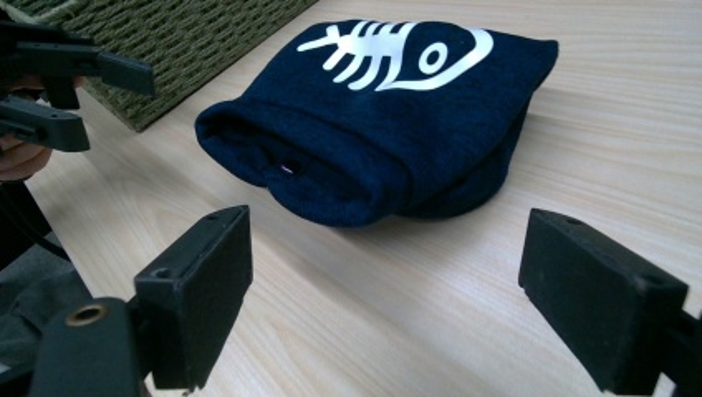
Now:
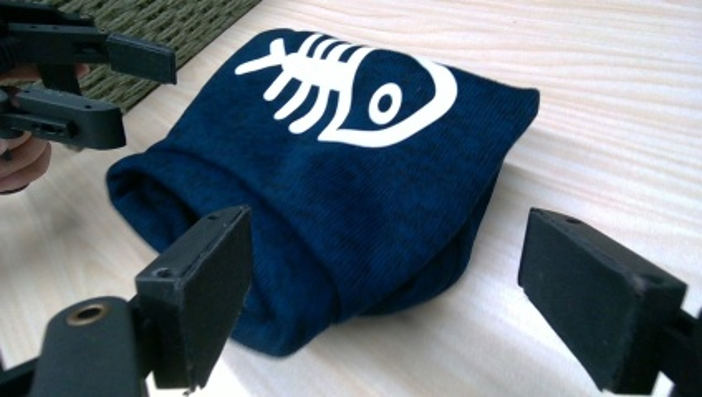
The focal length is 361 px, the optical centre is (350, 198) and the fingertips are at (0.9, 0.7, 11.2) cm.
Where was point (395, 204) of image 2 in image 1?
[447, 124]
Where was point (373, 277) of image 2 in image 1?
[437, 167]
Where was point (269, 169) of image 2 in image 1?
[338, 108]
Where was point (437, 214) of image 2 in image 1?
[485, 124]
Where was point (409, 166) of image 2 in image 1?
[457, 97]
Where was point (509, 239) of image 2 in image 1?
[537, 163]
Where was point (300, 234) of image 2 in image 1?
[375, 139]
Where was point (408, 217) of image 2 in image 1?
[460, 130]
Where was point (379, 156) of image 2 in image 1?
[431, 95]
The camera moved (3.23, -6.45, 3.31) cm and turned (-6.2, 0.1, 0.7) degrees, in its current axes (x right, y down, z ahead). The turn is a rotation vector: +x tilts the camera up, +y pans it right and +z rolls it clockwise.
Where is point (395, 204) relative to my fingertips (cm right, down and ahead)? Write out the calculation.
Same point in image 1: (447, 124)
Lens distortion: small
Without the rotation = (447, 124) rotated by (6.2, -0.1, -0.7) degrees = (448, 81)
Parallax in y = 81 - 204 = -123 px
Pixels from centre = 81 - 198 = -117 px
Depth = (focal length * move down - pixels from centre * move ahead) / parallax = (361 * (-6.45) - (-117) * 3.31) / (-123) = (-2328.45 - (-387.27)) / (-123) = -1941.18 / (-123) = 15.8 cm
Right of the camera = (x - centre x) * depth / focal length = (395 - 350) * 15.8 / 361 = 2.0 cm
Down from the camera = (y - centre y) * depth / focal length = (204 - 198) * 15.8 / 361 = 0.3 cm
Offset = (right, down, depth) - fingertips = (2.0, 0.3, 15.8) - (0.9, 0.7, 11.2) = (1.1, -0.4, 4.6) cm
Between the fingers? no
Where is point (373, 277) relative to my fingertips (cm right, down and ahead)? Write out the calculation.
Same point in image 1: (437, 167)
Lens distortion: small
Without the rotation = (437, 167) rotated by (6.2, -0.1, -0.7) degrees = (437, 126)
Parallax in y = 126 - 277 = -151 px
Pixels from centre = 126 - 198 = -72 px
Depth = (focal length * move down - pixels from centre * move ahead) / parallax = (361 * (-6.45) - (-72) * 3.31) / (-151) = (-2328.45 - (-238.32)) / (-151) = -2090.13 / (-151) = 13.8 cm
Right of the camera = (x - centre x) * depth / focal length = (373 - 350) * 13.8 / 361 = 0.9 cm
Down from the camera = (y - centre y) * depth / focal length = (277 - 198) * 13.8 / 361 = 3.0 cm
Offset = (right, down, depth) - fingertips = (0.9, 3.0, 13.8) - (0.9, 0.7, 11.2) = (0.0, 2.3, 2.6) cm
Between the fingers? no
